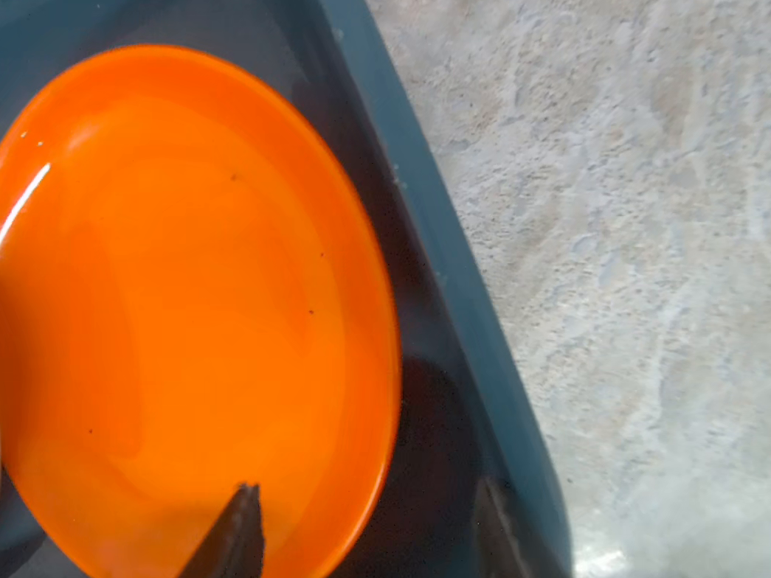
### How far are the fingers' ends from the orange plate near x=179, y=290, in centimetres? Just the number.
8.5

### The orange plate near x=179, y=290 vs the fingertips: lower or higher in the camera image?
higher

